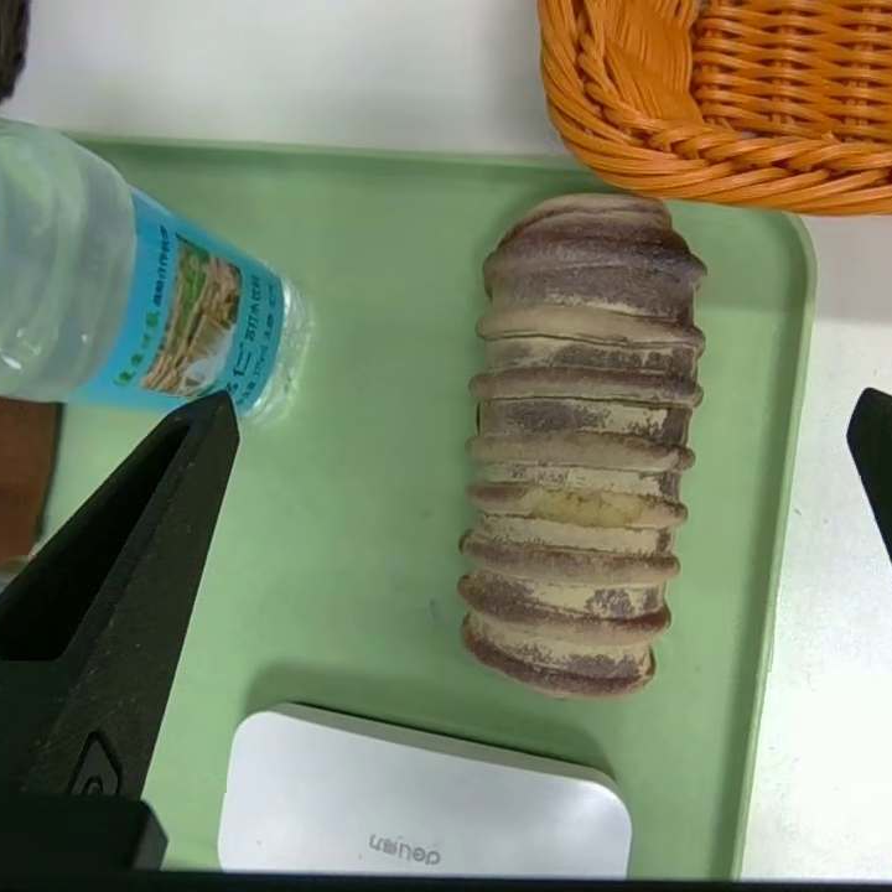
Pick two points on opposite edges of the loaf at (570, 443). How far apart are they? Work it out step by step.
Actual size ≈ 6.6 cm
Edges: (475, 433), (694, 456)
Size in pixels = √((694 − 475)² + (456 − 433)²) = 220 px
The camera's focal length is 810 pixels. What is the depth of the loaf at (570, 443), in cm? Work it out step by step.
Depth = focal length × actual size ÷ size in pixels = 810 × 6.6 ÷ 220 = 24.3 cm
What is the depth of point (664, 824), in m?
0.26
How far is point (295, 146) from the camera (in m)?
0.29
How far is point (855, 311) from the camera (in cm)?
26.3
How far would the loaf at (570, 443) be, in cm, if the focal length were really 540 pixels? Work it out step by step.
Depth = focal length × actual size ÷ size in pixels = 540 × 6.6 ÷ 220 = 16.2 cm
